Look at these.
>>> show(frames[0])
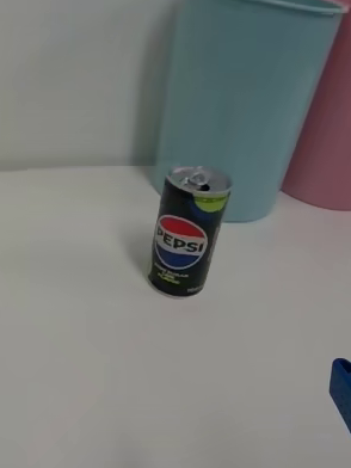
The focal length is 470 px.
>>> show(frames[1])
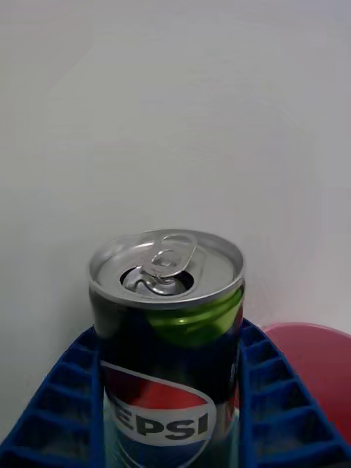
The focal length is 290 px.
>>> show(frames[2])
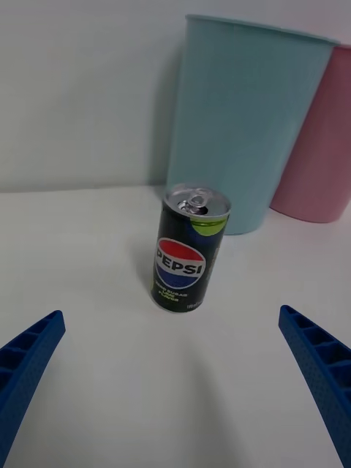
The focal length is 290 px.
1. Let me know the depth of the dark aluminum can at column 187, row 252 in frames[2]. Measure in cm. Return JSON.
{"estimate_cm": 21.6}
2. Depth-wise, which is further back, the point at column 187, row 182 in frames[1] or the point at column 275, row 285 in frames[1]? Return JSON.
{"estimate": "point at column 275, row 285 in frames[1]"}
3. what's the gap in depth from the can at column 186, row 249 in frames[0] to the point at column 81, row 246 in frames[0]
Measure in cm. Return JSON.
{"estimate_cm": 6.8}
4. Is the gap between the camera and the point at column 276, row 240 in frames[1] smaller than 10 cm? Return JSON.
{"estimate": false}
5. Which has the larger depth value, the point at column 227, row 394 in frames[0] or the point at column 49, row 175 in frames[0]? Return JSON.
{"estimate": "point at column 49, row 175 in frames[0]"}
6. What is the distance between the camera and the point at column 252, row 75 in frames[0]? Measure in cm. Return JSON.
{"estimate_cm": 43.1}
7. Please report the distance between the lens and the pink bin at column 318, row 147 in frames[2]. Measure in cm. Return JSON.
{"estimate_cm": 37.8}
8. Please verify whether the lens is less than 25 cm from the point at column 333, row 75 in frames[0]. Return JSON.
{"estimate": false}
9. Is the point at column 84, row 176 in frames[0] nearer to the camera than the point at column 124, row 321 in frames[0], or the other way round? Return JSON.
{"estimate": "point at column 124, row 321 in frames[0]"}
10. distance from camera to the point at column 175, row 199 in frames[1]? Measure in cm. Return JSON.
{"estimate_cm": 23.3}
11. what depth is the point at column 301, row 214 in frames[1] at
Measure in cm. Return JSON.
{"estimate_cm": 27.1}
